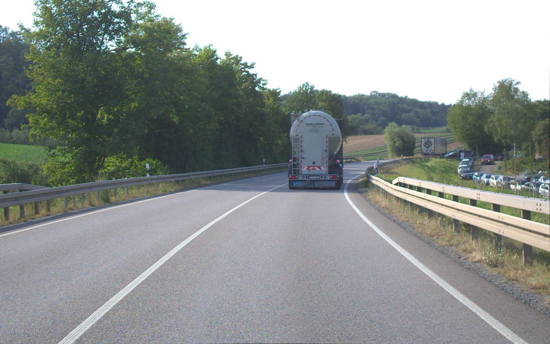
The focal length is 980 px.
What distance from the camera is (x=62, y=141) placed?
5730cm

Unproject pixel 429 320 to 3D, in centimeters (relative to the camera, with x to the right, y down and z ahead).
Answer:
(145, 139, 910)

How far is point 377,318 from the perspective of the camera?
9.04 metres

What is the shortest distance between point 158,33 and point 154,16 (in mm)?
1621

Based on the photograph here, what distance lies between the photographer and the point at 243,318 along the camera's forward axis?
29.3ft

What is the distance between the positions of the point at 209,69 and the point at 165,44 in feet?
16.3

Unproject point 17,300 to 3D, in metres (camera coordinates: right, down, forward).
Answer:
(-2.62, 1.35, 10.05)

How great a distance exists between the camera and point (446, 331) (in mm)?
8382

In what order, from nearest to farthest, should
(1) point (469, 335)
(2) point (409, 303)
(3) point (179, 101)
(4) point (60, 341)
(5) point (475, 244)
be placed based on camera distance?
1. (4) point (60, 341)
2. (1) point (469, 335)
3. (2) point (409, 303)
4. (5) point (475, 244)
5. (3) point (179, 101)

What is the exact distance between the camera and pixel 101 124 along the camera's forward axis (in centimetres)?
5502

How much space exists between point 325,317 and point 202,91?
6050cm

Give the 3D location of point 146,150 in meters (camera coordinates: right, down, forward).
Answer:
(-7.00, -1.01, 54.34)

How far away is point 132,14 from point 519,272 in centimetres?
4612

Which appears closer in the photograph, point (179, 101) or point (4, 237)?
point (4, 237)

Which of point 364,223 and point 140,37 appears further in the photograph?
point 140,37

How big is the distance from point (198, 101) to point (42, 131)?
10759 mm

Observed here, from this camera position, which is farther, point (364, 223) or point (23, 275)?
point (364, 223)

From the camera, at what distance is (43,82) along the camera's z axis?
5826 cm

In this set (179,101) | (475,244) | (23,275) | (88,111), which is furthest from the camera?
(179,101)

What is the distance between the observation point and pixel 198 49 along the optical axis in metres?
66.9

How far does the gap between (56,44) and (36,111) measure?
13.8 feet

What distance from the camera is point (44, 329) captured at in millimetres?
8322

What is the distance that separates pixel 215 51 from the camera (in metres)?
75.0
